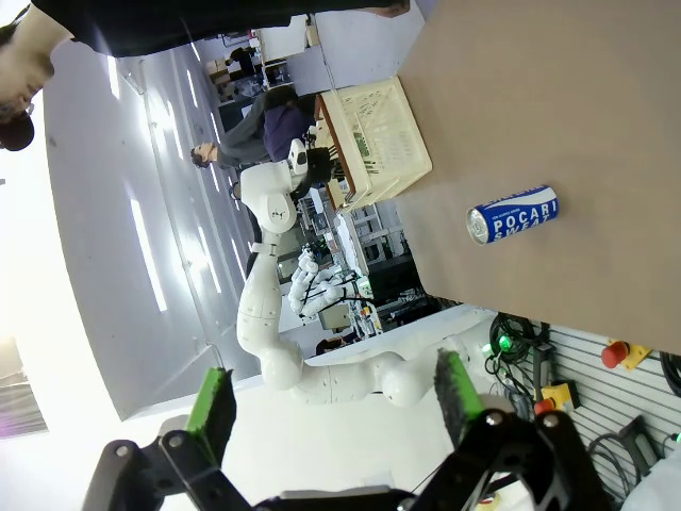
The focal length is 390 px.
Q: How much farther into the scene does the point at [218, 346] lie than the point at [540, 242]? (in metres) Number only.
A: 3.72
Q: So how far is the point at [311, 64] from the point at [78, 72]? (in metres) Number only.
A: 4.76
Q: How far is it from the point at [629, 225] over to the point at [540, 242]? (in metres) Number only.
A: 0.20
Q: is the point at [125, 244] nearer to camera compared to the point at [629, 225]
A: no
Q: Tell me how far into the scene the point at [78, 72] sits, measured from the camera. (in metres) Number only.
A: 2.29
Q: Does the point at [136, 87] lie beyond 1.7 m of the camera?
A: yes
